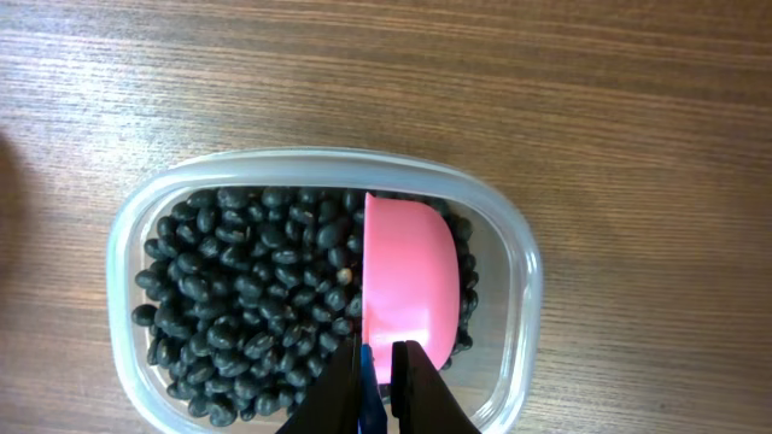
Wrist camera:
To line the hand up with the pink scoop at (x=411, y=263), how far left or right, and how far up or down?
1.0 centimeters right and 0.0 centimeters up.
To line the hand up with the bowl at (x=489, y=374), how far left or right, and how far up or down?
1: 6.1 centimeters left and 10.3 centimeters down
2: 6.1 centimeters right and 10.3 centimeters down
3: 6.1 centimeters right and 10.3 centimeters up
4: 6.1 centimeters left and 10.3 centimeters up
2: 6.1 centimeters right and 10.3 centimeters down
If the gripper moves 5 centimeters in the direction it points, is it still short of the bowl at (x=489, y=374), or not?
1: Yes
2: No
1: Yes
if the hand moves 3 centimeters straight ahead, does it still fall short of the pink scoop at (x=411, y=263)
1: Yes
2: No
1: Yes
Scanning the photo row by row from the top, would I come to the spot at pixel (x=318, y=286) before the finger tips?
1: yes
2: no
1: yes
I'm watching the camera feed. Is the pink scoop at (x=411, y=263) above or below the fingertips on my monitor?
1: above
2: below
1: above
